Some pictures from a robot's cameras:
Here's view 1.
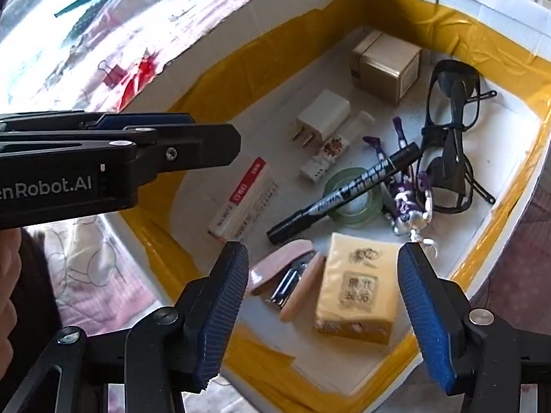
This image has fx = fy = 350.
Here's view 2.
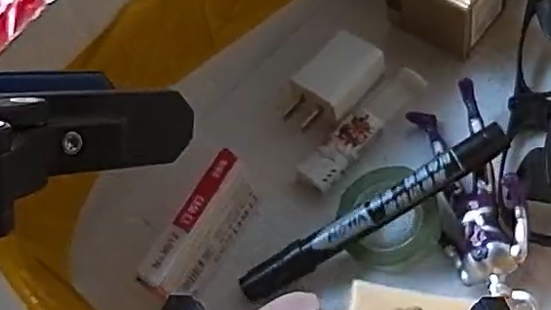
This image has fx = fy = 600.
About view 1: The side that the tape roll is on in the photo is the right.
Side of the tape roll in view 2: right.
